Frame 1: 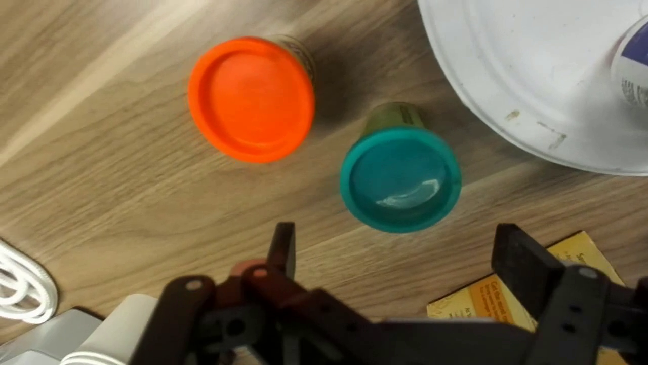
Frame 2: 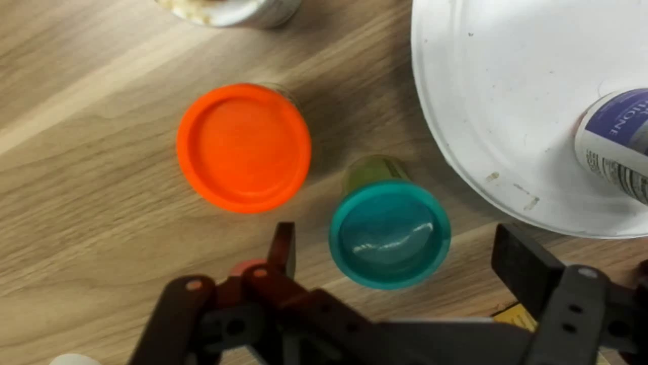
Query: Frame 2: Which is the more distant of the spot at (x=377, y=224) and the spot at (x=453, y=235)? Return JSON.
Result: {"estimate": "spot at (x=453, y=235)"}
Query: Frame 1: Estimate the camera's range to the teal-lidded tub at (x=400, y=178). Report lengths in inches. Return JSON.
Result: {"estimate_in": 6.3}
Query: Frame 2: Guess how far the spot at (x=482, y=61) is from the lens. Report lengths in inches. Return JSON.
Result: {"estimate_in": 6.8}
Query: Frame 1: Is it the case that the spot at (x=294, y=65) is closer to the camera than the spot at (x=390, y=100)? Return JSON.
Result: {"estimate": true}
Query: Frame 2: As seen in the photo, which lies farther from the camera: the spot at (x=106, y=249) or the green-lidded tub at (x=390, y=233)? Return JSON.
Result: {"estimate": "spot at (x=106, y=249)"}
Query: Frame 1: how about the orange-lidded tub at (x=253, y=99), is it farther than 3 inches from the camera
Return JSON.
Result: {"estimate": true}
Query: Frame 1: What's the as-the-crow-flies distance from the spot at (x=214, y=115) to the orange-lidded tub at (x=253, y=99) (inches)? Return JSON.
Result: {"estimate_in": 0.7}
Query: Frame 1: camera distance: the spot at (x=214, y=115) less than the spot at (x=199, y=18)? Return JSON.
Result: {"estimate": true}
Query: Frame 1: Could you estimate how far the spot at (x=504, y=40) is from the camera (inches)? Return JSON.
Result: {"estimate_in": 6.6}
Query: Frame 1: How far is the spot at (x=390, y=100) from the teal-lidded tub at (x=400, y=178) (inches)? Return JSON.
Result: {"estimate_in": 2.1}
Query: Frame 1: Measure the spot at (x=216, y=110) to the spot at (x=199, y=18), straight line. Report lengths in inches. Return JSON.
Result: {"estimate_in": 2.5}
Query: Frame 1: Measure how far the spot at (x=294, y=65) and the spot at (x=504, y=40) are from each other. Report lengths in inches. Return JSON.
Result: {"estimate_in": 3.9}
